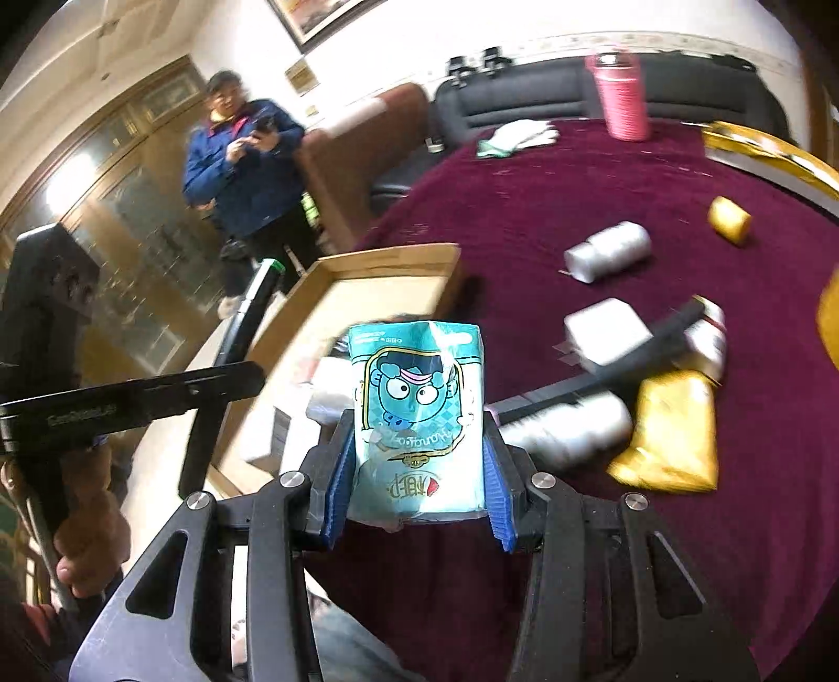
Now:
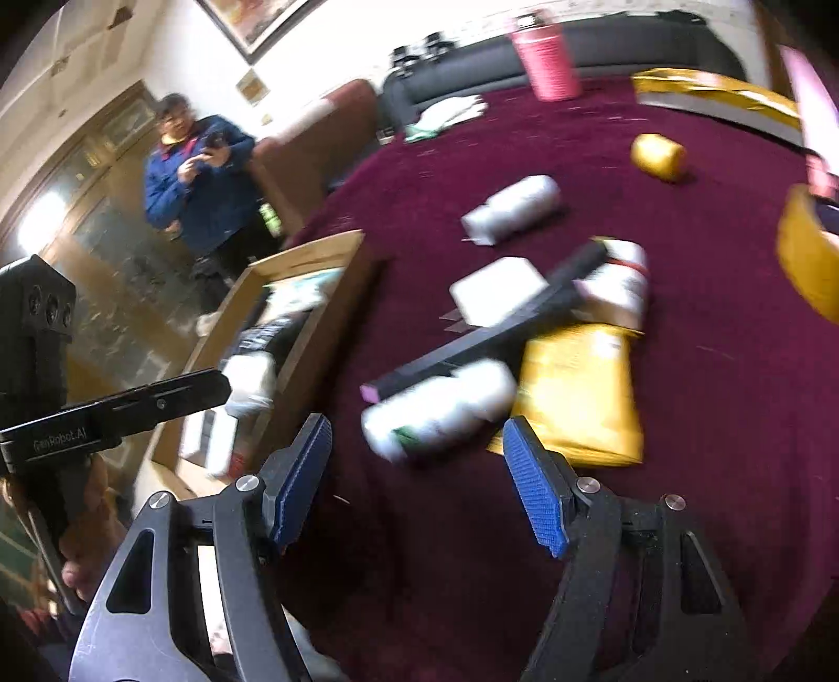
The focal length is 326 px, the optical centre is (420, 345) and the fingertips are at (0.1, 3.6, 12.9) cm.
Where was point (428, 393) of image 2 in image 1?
[557, 418]
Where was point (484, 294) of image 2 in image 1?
[596, 331]
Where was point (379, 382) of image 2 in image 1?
[508, 403]
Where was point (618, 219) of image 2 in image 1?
[695, 274]
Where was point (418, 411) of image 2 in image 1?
[549, 435]
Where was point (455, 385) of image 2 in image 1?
[582, 414]
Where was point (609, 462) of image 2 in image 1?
[695, 488]
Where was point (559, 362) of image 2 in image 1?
[665, 402]
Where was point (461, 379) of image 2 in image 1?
[586, 409]
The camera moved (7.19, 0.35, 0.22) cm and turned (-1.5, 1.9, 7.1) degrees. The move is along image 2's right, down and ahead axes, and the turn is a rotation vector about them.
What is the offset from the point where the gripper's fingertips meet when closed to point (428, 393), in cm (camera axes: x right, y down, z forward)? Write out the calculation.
In image 1: (557, 418)
Lens distortion: too large to triangulate
Depth by eye ~ 17.1 cm
Right of the camera = (x - centre x) * depth / focal length = (428 - 420) * 17.1 / 326 = 0.4 cm
Down from the camera = (y - centre y) * depth / focal length = (393 - 345) * 17.1 / 326 = 2.5 cm
From the fingertips = (right, down, depth) - fingertips = (0.4, 2.5, 17.1) - (0.1, 3.6, 12.9) = (0.3, -1.1, 4.2) cm
Between the fingers? no
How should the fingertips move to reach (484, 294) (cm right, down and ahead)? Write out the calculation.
In image 1: (596, 331)
Lens distortion: too large to triangulate
Depth by eye ~ 20.3 cm
Right of the camera ~ 4.1 cm
Down from the camera ~ -3.3 cm
From the fingertips = (right, down, depth) - fingertips = (4.1, -3.3, 20.3) - (0.1, 3.6, 12.9) = (4.0, -6.9, 7.4) cm
Between the fingers? no
